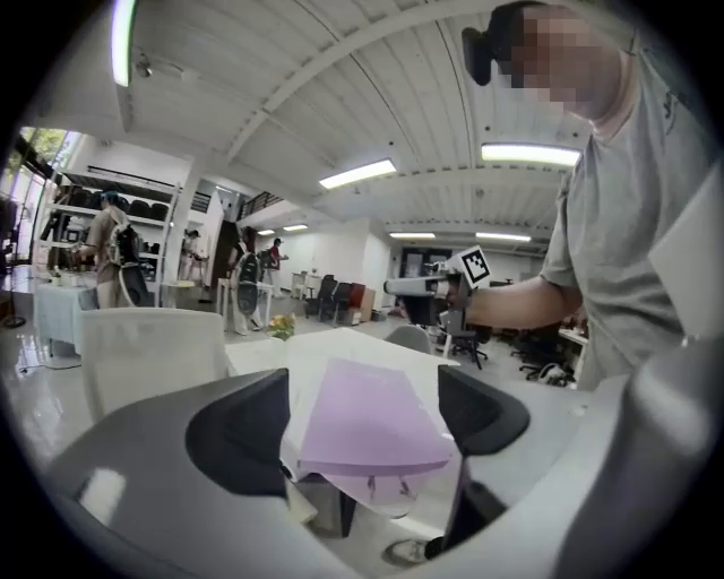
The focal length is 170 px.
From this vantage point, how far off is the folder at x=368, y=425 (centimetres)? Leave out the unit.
26.8
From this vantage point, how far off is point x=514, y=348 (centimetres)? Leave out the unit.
312.8
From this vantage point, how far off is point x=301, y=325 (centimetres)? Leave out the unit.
330.4
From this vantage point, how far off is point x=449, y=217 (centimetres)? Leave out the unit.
364.3
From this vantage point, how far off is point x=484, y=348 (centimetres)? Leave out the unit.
318.0
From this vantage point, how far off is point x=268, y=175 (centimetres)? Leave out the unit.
273.0
